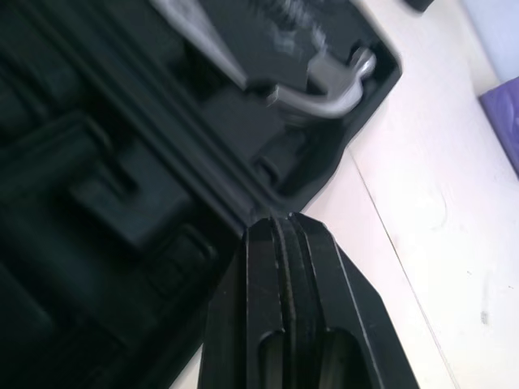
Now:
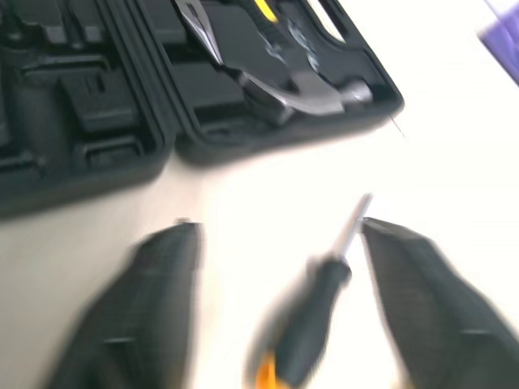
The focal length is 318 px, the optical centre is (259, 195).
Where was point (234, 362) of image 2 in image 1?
out of view
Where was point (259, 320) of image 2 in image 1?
out of view
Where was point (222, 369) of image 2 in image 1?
out of view
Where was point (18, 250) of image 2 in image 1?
out of view
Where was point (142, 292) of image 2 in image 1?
on the gripper
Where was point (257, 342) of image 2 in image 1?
out of view
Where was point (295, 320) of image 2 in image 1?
out of view
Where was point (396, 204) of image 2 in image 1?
out of view
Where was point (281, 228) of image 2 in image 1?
out of view
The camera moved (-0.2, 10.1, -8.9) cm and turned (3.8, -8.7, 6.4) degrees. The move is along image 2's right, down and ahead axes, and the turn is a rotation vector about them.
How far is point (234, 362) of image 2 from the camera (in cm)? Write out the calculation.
Match in image 1: out of view, so can't triangulate
Depth by eye ≈ 13.8 cm
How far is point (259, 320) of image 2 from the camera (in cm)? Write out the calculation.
Match in image 1: out of view, so can't triangulate
Depth by eye ≈ 15.0 cm
